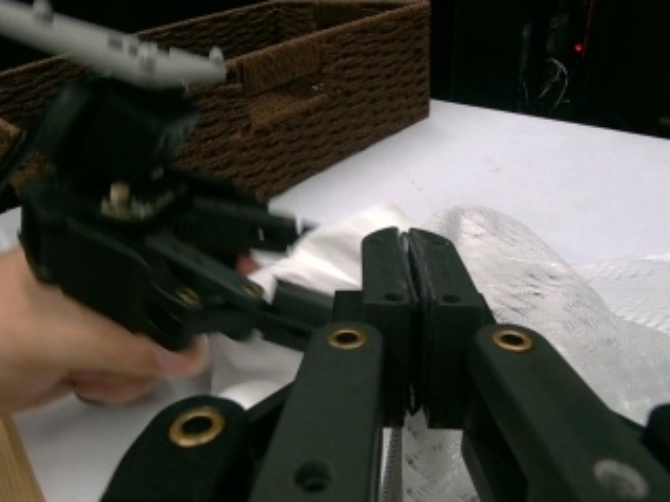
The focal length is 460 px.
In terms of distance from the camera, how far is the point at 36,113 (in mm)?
476

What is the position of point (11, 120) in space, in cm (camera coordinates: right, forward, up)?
(-31.7, 46.5, 12.9)

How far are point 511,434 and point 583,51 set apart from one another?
188.6 cm

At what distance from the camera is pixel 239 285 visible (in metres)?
0.161

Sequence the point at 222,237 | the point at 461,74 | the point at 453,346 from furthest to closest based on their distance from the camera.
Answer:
1. the point at 461,74
2. the point at 222,237
3. the point at 453,346

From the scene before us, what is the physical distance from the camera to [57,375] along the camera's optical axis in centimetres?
20.0

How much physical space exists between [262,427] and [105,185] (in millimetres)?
139

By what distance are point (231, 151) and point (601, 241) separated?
0.279 metres

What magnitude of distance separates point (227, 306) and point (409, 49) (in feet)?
1.249

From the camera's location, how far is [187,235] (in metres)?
0.206

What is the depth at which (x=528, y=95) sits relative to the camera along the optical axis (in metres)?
1.634

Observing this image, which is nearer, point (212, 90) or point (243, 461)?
point (243, 461)

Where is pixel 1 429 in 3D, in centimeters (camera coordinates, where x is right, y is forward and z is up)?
(-18.2, 26.0, -9.8)

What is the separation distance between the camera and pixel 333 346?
70 millimetres

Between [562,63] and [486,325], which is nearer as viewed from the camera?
[486,325]

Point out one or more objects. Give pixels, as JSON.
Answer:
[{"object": "mesh bag", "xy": [654, 304]}]

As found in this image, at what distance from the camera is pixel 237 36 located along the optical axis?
1.962ft

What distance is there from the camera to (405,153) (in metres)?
0.442
